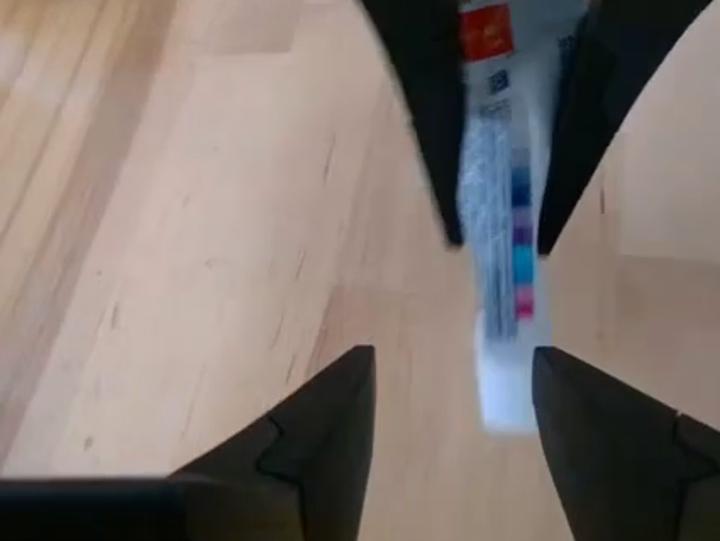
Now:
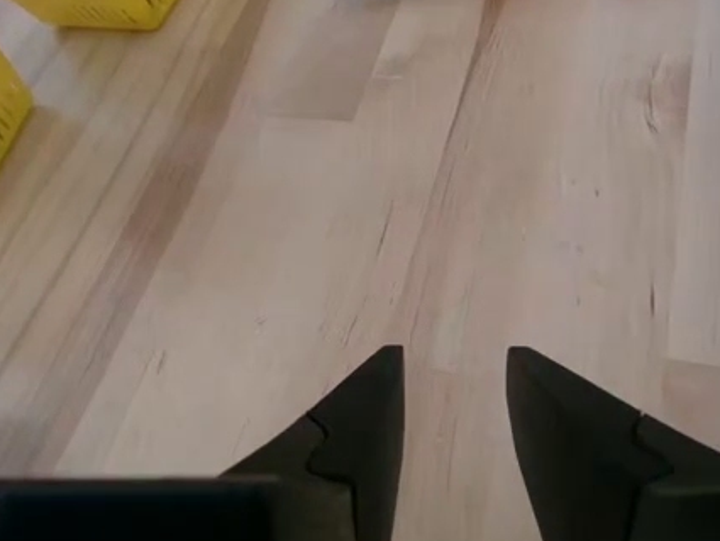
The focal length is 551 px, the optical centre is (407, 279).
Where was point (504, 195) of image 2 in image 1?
hidden
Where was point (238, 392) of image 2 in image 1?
[194, 335]
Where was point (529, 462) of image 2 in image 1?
on the gripper
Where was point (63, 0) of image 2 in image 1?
out of view
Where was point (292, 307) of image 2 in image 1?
[241, 246]
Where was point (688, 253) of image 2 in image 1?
[637, 149]
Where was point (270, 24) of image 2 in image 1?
out of view
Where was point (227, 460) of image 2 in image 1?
[189, 402]
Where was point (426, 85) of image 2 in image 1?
hidden
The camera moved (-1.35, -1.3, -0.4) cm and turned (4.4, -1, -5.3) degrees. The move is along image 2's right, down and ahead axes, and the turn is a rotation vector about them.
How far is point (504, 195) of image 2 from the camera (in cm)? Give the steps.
Match in image 1: hidden, so can't triangulate
Depth by eye ≈ 21.5 cm
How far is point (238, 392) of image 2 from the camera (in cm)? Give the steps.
Match in image 1: (194, 335)
Lens distortion: small
Corrected for the turn = (194, 335) rotated by (-4.4, 1, 5.3) degrees = (197, 358)
Parallax in x = 197 - 238 = -41 px
Pixels from centre = 197 - 407 = -210 px
Depth = (focal length · move right - pixels from centre · move ahead) / parallax = (551 · (-1.35) - (-210) · (-0.4)) / (-41) = (-743.85 - 84) / (-41) = -827.85 / (-41) = 20.2 cm
